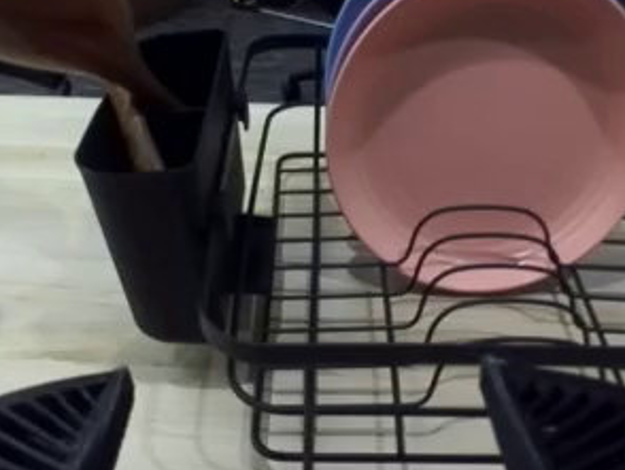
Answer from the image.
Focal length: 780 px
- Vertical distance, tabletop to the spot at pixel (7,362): 0.0 in
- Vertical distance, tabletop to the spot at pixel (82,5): 7.4 in
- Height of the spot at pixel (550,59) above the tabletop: 4.9 in
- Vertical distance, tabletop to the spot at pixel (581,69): 4.7 in
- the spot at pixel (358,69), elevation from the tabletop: 4.8 in
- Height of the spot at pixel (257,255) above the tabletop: 1.3 in
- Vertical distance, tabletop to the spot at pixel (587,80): 4.5 in
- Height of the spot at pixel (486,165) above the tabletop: 2.8 in
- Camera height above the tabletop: 11.3 in
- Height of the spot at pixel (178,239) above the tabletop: 3.8 in
